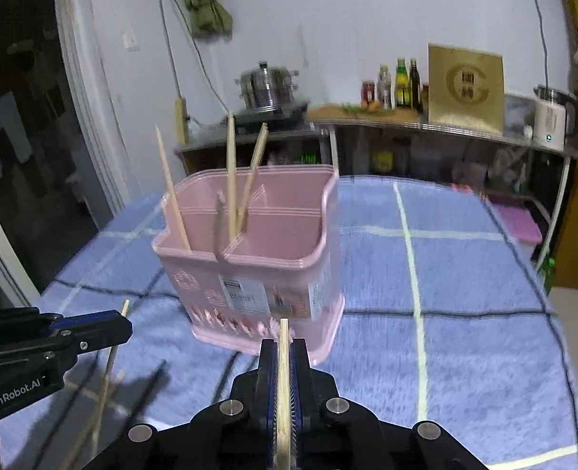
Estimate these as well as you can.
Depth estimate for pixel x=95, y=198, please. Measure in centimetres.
It's 169.6 cm away.
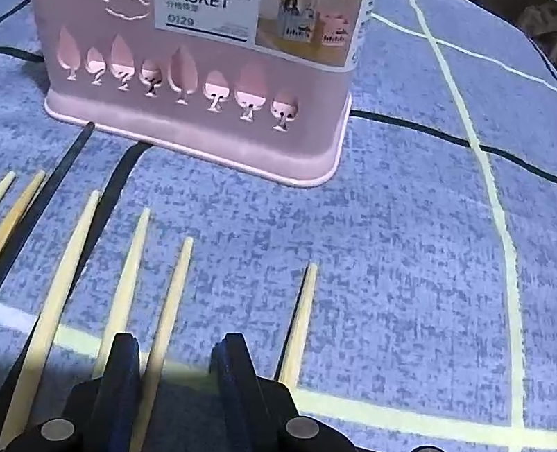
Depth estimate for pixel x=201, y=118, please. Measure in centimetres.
It's 17.1 cm away.
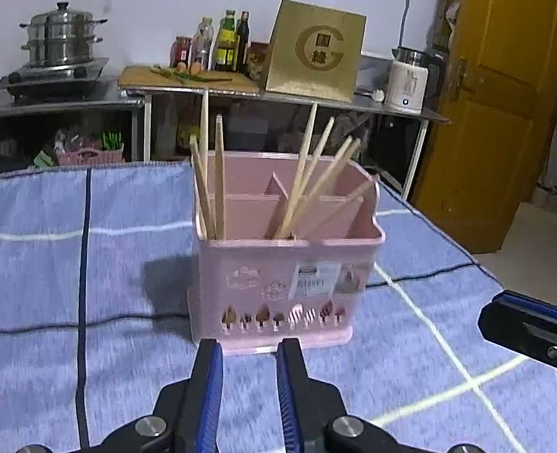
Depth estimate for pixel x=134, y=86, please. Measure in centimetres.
It's 106.1 cm away.
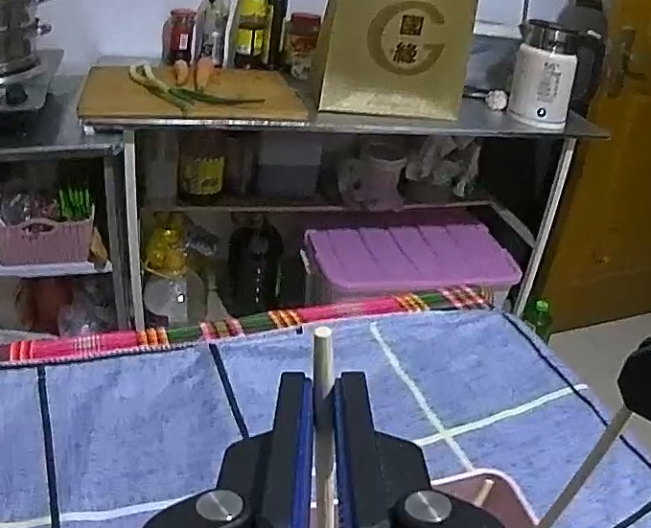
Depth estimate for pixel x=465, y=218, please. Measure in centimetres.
It's 169.4 cm away.
